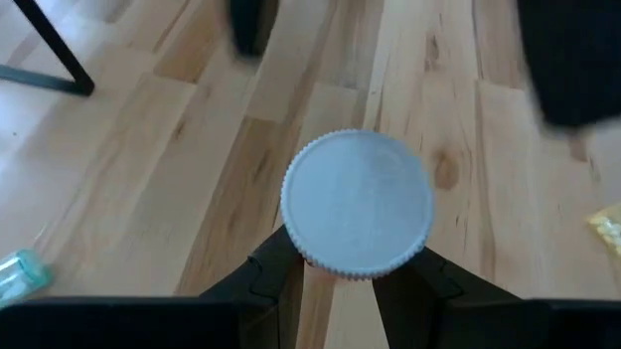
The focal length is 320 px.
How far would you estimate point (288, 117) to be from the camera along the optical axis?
242 millimetres

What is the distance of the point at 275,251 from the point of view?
0.079m

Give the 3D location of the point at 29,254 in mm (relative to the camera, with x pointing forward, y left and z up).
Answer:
(179, 158, -45)

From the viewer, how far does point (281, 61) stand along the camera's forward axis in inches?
10.58

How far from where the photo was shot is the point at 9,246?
7.28 inches

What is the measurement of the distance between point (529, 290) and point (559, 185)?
0.290ft

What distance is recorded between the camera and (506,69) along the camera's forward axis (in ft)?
0.939

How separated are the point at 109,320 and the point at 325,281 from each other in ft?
0.543

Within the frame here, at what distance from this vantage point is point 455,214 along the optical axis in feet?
0.710

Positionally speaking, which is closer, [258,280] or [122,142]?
[258,280]

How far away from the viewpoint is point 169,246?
192 millimetres

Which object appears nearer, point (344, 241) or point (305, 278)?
point (344, 241)

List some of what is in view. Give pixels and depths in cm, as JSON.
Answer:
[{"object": "white cap", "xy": [356, 200], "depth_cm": 6.9}]

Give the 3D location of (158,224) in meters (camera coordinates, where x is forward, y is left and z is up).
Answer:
(0.198, 0.094, -0.031)

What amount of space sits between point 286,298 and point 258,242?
13.8 centimetres

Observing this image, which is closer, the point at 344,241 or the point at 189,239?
the point at 344,241

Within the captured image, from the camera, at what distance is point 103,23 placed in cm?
27.3

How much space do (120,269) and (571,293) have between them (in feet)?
0.897
